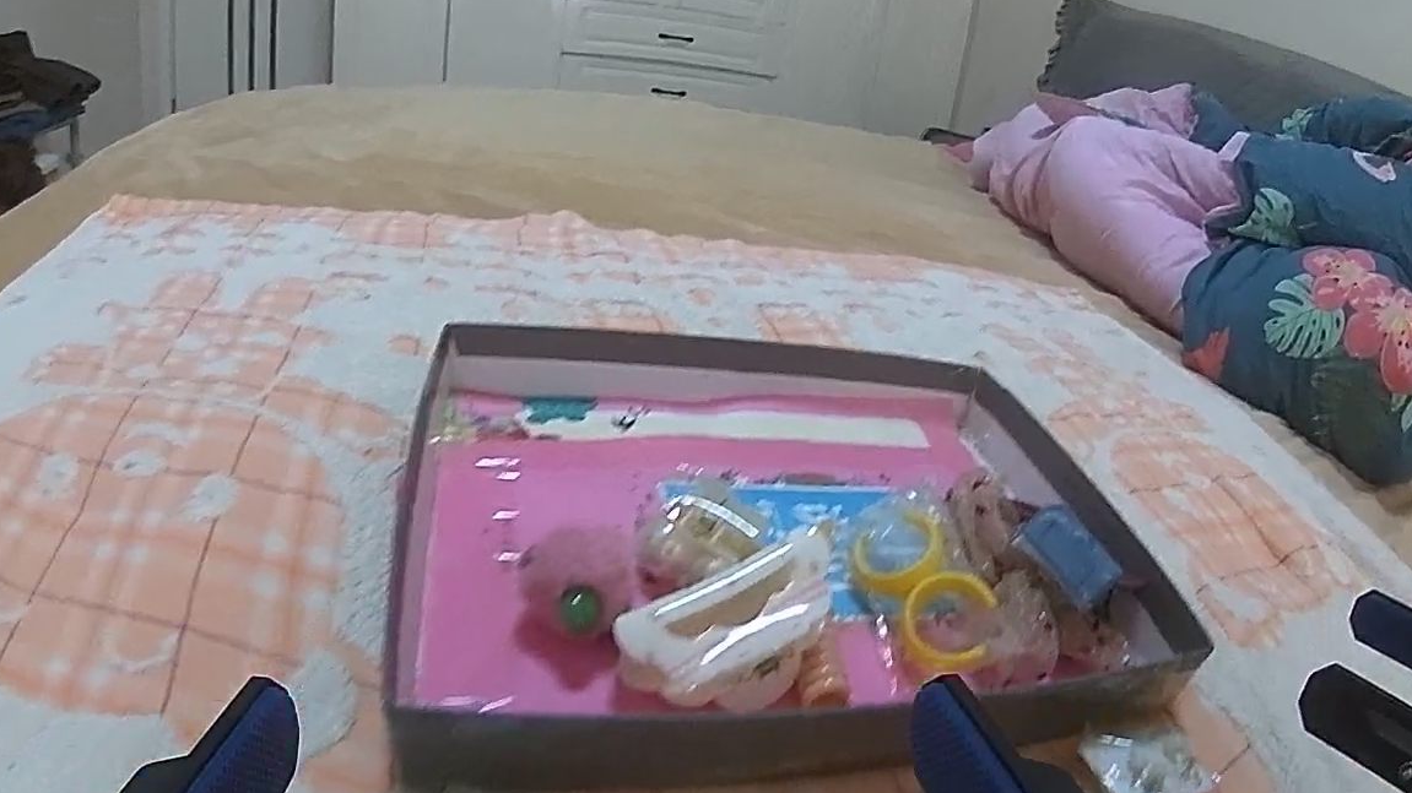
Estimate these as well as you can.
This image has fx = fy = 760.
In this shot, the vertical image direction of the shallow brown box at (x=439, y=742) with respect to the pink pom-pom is down.
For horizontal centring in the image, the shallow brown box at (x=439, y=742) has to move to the right.
